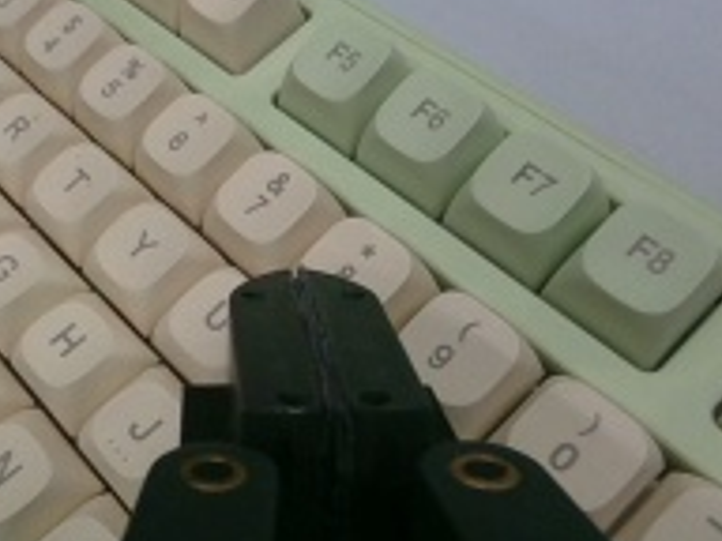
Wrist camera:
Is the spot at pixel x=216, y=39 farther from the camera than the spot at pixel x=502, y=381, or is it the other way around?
spot at pixel x=216, y=39
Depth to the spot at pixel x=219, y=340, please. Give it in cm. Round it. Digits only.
12
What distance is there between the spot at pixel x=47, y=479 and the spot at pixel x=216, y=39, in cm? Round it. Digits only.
8
